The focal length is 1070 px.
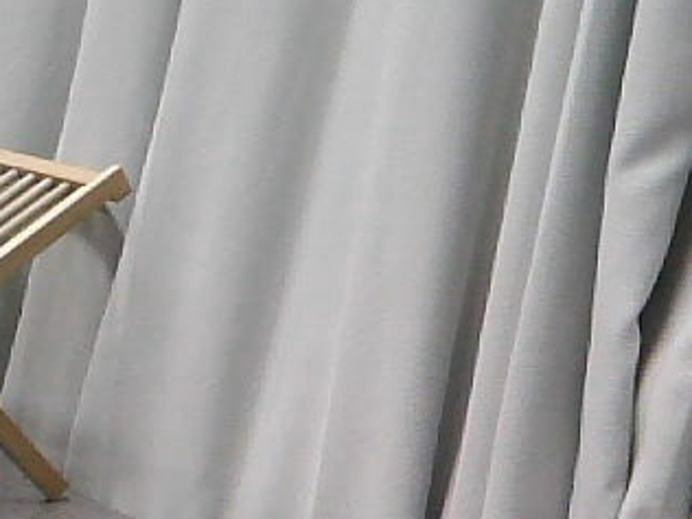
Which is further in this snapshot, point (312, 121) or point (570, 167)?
point (312, 121)

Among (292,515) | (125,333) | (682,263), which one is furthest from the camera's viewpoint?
(125,333)

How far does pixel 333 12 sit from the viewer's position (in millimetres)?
837

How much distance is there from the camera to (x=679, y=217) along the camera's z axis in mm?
609

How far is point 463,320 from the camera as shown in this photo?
730 millimetres

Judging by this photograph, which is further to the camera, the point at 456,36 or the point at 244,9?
the point at 244,9

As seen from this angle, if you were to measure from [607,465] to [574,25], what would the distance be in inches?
10.31

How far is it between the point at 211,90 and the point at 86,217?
144mm

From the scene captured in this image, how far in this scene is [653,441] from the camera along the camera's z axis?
0.573 meters

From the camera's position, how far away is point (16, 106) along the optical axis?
106.3 centimetres

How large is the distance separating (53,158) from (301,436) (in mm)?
406

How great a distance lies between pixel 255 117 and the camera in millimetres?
843

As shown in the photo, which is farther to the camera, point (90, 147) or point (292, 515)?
point (90, 147)

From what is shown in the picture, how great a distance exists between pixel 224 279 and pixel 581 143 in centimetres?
32.9

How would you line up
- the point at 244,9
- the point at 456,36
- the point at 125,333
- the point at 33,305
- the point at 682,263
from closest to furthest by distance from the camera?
the point at 682,263, the point at 456,36, the point at 244,9, the point at 125,333, the point at 33,305

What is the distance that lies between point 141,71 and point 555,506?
1.705ft

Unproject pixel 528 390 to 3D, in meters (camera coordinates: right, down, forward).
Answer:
(0.110, 0.079, 0.638)

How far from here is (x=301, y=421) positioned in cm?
80.4

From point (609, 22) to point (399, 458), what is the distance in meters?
0.313

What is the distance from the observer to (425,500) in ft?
2.365

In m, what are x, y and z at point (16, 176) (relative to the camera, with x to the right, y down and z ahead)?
(-0.276, -0.069, 0.969)

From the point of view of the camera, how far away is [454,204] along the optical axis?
721mm

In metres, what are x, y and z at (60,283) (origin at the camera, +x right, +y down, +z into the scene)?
(-0.241, 0.022, 0.962)
